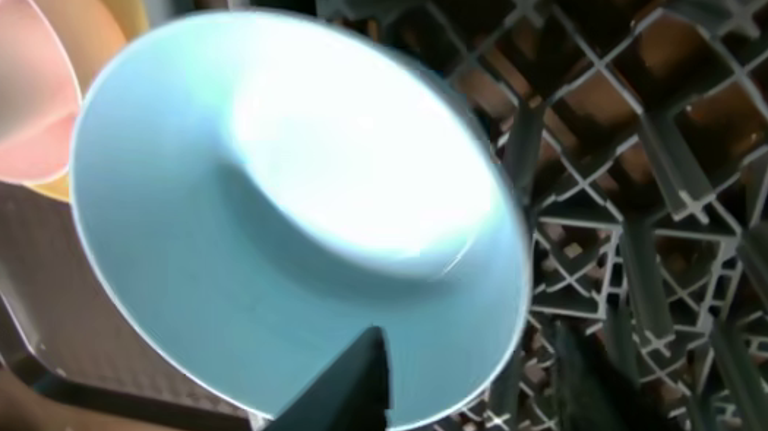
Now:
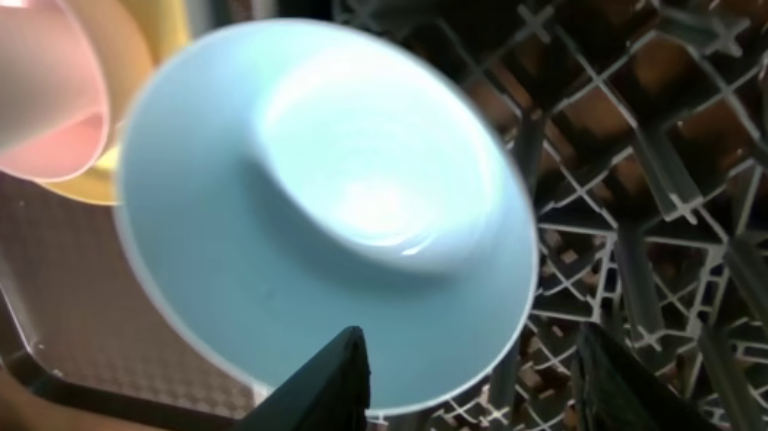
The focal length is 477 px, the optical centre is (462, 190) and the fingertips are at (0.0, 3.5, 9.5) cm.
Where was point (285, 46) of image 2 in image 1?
[247, 39]
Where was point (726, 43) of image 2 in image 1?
[741, 22]
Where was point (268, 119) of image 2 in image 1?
[239, 118]
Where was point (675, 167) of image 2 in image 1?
[683, 156]
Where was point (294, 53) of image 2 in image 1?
[258, 47]
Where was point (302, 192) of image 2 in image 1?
[283, 196]
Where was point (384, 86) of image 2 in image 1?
[358, 80]
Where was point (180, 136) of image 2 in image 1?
[135, 141]
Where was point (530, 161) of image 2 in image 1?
[527, 154]
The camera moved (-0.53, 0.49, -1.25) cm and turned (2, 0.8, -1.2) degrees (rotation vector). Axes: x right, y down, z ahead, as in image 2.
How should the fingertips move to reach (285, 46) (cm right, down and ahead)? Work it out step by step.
Same point in image 1: (247, 39)
Lens distortion: small
Without the rotation = (247, 39) rotated by (-2, -0.8, 1.2) degrees = (244, 52)
Parallax in x = 244 - 285 = -41 px
Pixels from centre = 244 - 462 = -218 px
Depth = (focal length * move right - pixels from centre * move ahead) / parallax = (477 * (-0.53) - (-218) * (-1.25)) / (-41) = (-252.81 - 272.5) / (-41) = -525.31 / (-41) = 12.8 cm
Right of the camera = (x - centre x) * depth / focal length = (285 - 462) * 12.8 / 477 = -4.7 cm
Down from the camera = (y - centre y) * depth / focal length = (46 - 190) * 12.8 / 477 = -3.9 cm
Offset = (right, down, depth) - fingertips = (-4.7, -3.9, 12.8) - (0.0, 3.5, 9.5) = (-4.7, -7.4, 3.3) cm
Between the fingers? no
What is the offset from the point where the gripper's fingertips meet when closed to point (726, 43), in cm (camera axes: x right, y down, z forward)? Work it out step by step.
Same point in image 1: (741, 22)
Lens distortion: small
Without the rotation = (741, 22) rotated by (-2, -0.8, 1.2) degrees = (732, 47)
Parallax in x = 732 - 726 = 6 px, too small to triangulate
Estimated depth ≈ 13.1 cm
Right of the camera = (x - centre x) * depth / focal length = (726 - 462) * 13.1 / 477 = 7.3 cm
Down from the camera = (y - centre y) * depth / focal length = (43 - 190) * 13.1 / 477 = -4.0 cm
Offset = (right, down, depth) - fingertips = (7.3, -4.0, 13.1) - (0.0, 3.5, 9.5) = (7.3, -7.5, 3.6) cm
Between the fingers? no
